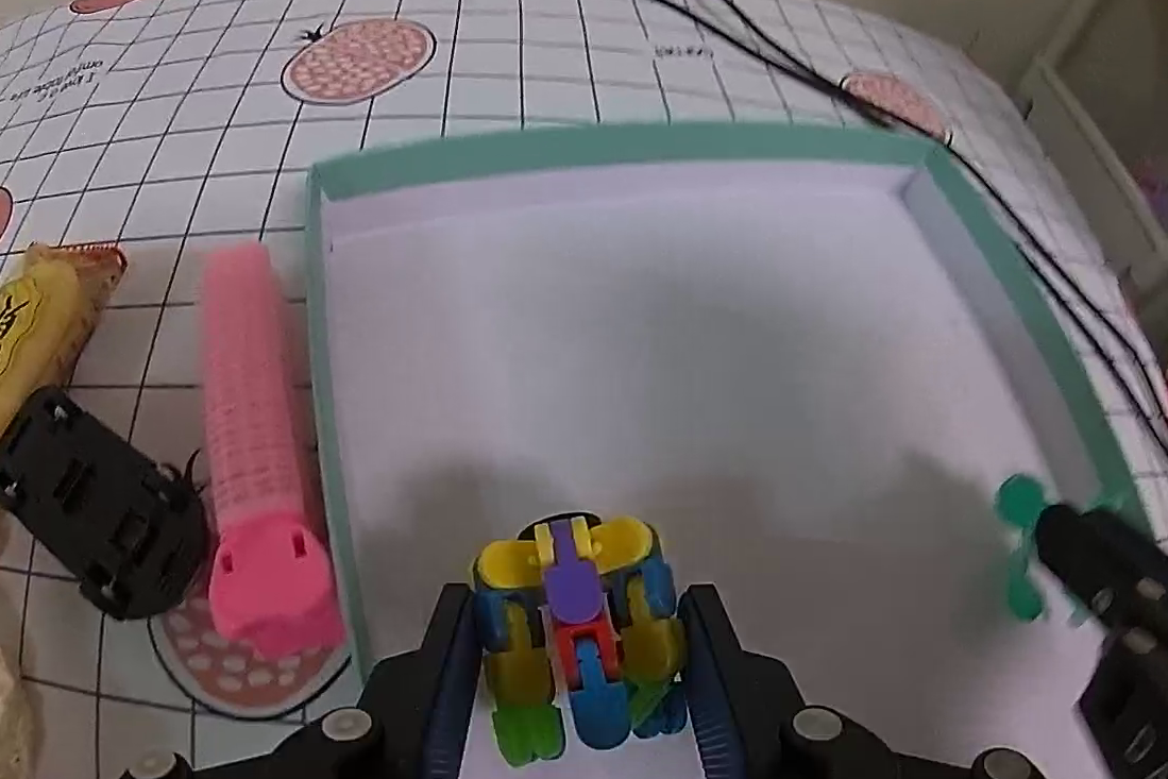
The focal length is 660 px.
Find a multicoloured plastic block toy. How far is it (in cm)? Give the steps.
Pixel: (585, 590)
Endpoints: (484, 651), (676, 614)
Size in pixels = √((676 − 484)² + (651 − 614)²) = 196 px
Actual size ≈ 3.3 cm
Depth = focal length × actual size / size in pixels = 660 × 3.3 / 196 = 11.1 cm
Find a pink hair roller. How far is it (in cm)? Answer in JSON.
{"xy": [271, 576], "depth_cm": 12.0}
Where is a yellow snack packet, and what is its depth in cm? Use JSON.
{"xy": [35, 326], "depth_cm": 13.6}
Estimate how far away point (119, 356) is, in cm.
16.3
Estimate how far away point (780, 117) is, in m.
0.249
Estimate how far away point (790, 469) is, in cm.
17.3
